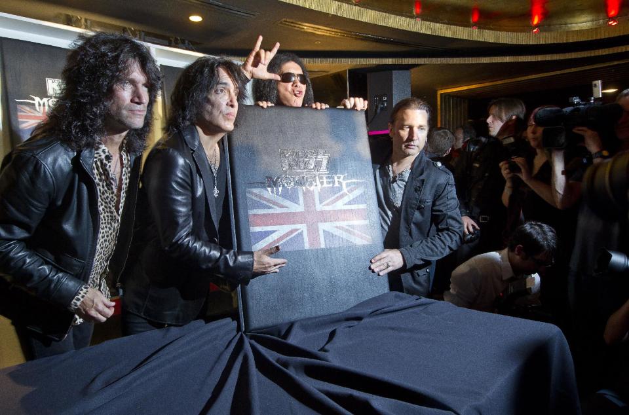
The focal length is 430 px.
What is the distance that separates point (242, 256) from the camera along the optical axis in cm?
133

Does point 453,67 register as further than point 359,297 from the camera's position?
Yes

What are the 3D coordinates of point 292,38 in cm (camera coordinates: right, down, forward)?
(-28, -212, 539)

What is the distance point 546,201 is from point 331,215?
169 cm

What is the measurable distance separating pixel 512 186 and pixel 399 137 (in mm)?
1391

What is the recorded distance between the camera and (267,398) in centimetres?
90

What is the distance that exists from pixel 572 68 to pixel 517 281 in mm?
5796

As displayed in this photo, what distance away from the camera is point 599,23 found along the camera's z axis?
5.88 meters

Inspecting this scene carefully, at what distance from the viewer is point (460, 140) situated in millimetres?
5457

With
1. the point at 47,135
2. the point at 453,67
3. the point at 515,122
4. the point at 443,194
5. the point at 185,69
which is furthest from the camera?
the point at 453,67

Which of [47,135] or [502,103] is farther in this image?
[502,103]

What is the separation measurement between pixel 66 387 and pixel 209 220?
2.08ft

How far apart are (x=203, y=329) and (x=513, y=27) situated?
6.52 meters

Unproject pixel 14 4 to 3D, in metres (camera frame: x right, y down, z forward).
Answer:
(-2.88, -1.95, 4.11)

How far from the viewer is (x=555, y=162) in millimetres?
2064

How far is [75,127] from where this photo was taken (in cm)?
127

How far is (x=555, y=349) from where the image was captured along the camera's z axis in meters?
1.19

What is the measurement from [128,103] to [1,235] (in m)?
0.51

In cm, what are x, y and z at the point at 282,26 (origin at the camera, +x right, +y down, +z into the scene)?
(-37, -208, 493)

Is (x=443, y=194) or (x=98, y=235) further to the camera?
(x=443, y=194)

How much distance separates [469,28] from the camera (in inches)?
219

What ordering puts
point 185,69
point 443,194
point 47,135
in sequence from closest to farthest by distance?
1. point 47,135
2. point 185,69
3. point 443,194

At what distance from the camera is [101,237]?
4.39ft
